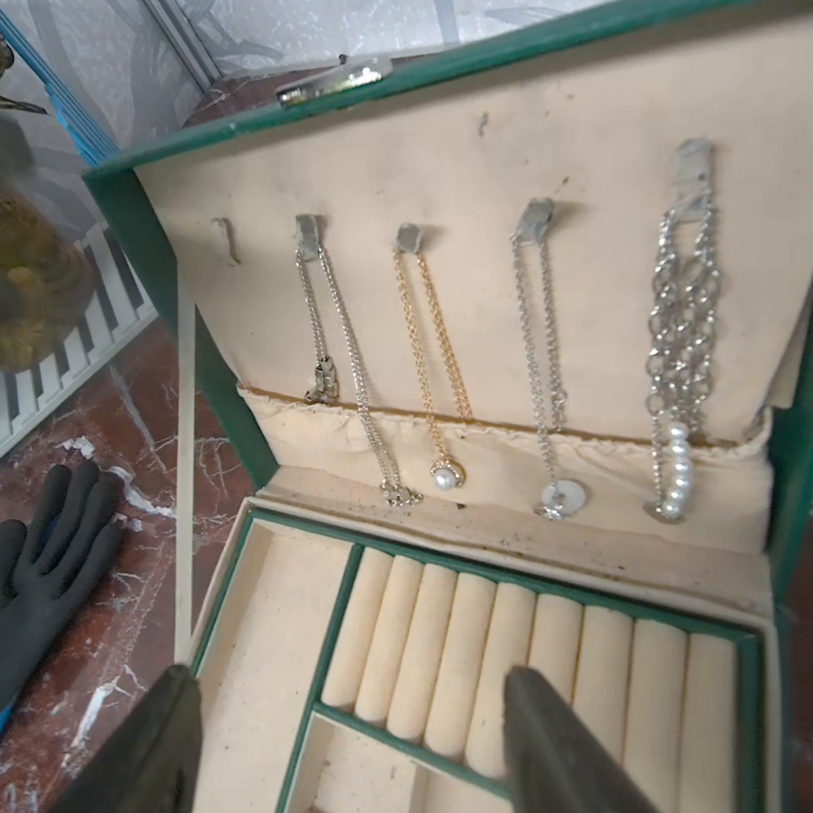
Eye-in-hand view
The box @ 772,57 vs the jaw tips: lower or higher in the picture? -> higher
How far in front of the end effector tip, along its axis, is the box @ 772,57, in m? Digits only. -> 0.061
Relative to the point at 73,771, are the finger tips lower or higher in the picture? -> higher
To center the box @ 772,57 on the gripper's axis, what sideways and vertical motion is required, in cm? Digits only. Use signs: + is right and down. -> +8.5, -9.7
